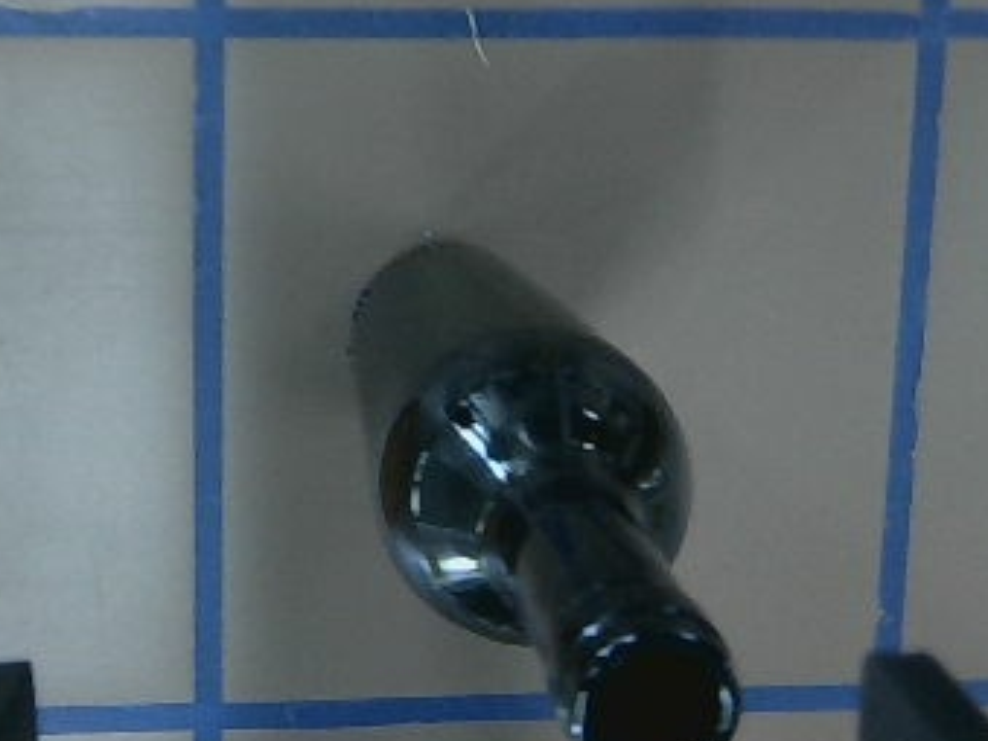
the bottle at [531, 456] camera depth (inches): 11
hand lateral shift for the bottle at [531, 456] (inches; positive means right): 1
